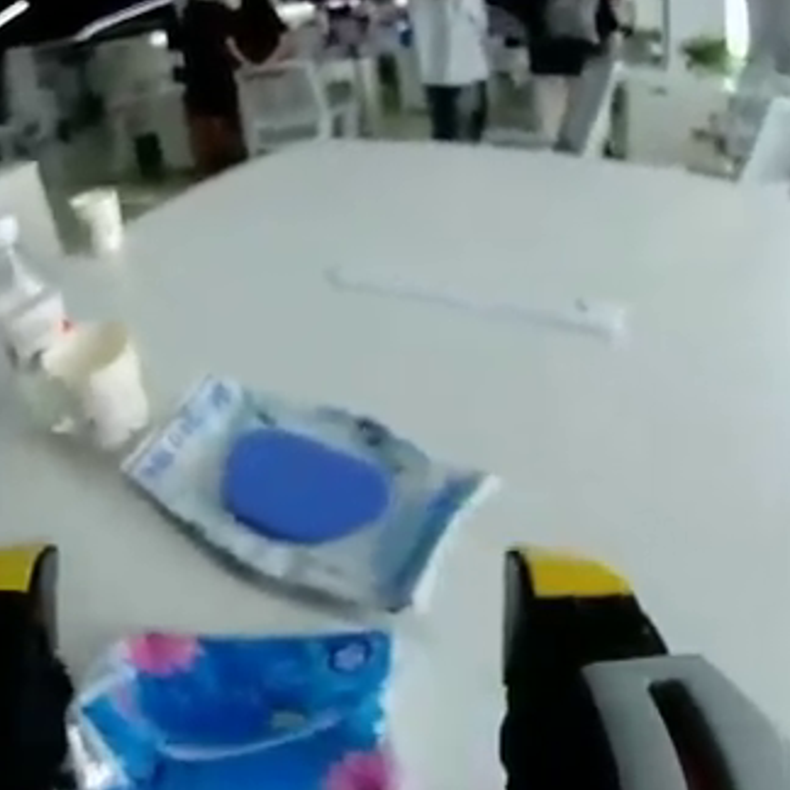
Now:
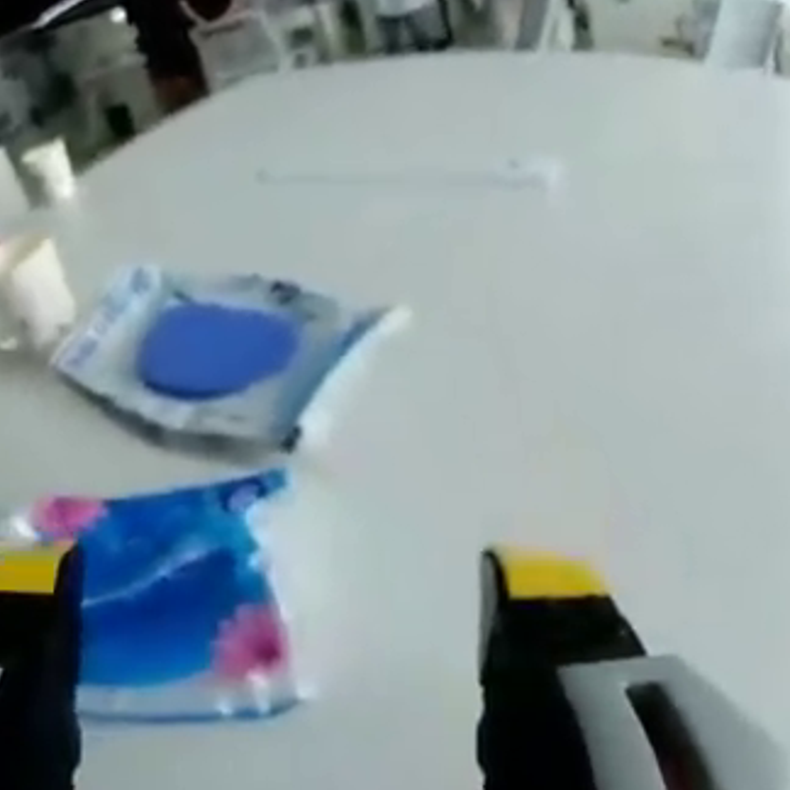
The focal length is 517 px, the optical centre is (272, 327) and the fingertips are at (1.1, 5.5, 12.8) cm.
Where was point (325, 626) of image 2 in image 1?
[424, 771]
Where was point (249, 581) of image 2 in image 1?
[358, 732]
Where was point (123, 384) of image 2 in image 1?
[208, 511]
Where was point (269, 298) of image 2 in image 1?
[356, 437]
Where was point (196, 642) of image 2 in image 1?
[304, 781]
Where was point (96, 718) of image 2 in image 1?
out of view
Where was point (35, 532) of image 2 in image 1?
[129, 667]
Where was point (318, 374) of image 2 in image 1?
[420, 541]
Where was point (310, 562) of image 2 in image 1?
[410, 714]
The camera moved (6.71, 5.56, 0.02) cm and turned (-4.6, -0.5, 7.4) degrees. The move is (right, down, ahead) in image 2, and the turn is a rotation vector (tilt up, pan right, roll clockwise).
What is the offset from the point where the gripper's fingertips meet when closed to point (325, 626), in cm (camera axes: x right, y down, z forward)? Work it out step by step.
Match in image 1: (424, 771)
Lens distortion: too large to triangulate
Depth by eye ≈ 16.4 cm
Right of the camera ≈ 1.9 cm
Down from the camera ≈ 10.9 cm
From the fingertips = (right, down, depth) - fingertips = (1.9, 10.9, 16.4) - (1.1, 5.5, 12.8) = (0.8, 5.4, 3.6) cm
Between the fingers? no
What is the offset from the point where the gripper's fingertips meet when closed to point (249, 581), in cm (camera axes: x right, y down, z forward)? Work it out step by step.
Match in image 1: (358, 732)
Lens distortion: too large to triangulate
Depth by eye ≈ 16.8 cm
Right of the camera ≈ -0.8 cm
Down from the camera ≈ 9.1 cm
From the fingertips = (right, down, depth) - fingertips = (-0.8, 9.1, 16.8) - (1.1, 5.5, 12.8) = (-1.9, 3.6, 4.0) cm
Between the fingers? no
